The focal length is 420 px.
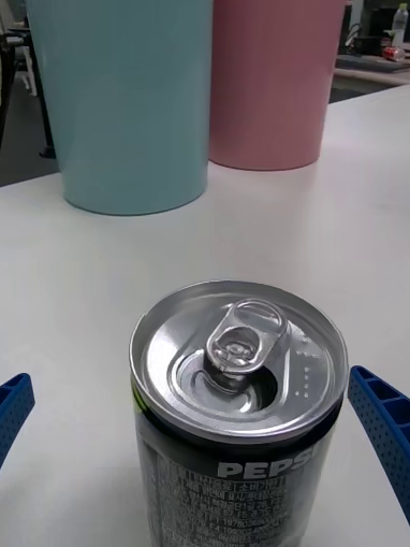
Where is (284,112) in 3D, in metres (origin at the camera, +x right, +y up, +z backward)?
(0.084, 0.169, -0.438)

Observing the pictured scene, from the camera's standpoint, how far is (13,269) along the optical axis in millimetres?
313

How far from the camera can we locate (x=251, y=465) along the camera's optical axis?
3.43 inches

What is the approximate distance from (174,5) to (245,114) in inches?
6.35

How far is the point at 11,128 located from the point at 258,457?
4.304 meters

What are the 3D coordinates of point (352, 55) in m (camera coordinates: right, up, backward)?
(0.704, 1.040, -1.987)

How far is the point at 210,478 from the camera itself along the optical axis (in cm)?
9.1

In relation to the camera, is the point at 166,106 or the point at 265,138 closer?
the point at 166,106

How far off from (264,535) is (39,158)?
335.6 centimetres

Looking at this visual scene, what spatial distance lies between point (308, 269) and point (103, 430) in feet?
0.614

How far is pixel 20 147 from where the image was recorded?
3306 millimetres

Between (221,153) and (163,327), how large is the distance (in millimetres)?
403

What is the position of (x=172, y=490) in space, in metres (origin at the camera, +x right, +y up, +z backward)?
(-0.008, -0.052, -0.101)

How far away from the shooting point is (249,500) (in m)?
0.094

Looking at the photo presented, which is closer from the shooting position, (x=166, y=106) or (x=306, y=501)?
(x=306, y=501)

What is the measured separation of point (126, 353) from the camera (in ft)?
0.794

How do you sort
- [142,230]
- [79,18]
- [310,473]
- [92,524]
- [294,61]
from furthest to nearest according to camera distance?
[294,61] → [142,230] → [79,18] → [92,524] → [310,473]

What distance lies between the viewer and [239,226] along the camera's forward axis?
37.0 centimetres

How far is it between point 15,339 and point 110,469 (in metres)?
0.108

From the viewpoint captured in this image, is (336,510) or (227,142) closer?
(336,510)

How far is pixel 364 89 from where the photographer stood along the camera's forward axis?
156.3 cm

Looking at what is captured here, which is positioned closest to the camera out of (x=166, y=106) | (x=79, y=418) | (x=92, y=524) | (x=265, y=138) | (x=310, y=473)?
(x=310, y=473)

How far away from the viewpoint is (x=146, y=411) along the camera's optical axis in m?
0.093
